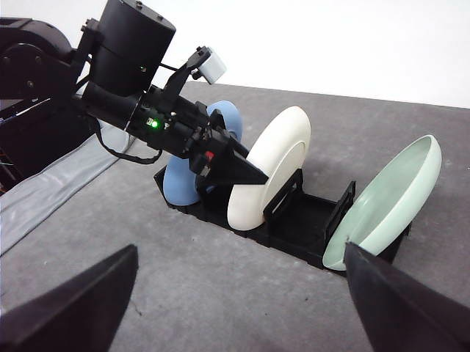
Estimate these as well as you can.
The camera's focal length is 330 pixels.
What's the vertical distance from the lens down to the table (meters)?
It's 0.407 m up.
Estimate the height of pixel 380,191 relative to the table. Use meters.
Its height is 0.052 m.
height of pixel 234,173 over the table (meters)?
It's 0.161 m up.
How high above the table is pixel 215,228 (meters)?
Its height is 0.000 m.
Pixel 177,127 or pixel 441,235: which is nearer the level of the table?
It's pixel 441,235.
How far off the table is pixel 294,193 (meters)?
It's 0.032 m up.
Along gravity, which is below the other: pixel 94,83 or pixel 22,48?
Pixel 94,83 is lower.
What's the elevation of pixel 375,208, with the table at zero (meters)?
Its height is 0.036 m.
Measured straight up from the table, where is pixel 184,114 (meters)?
Its height is 0.246 m.
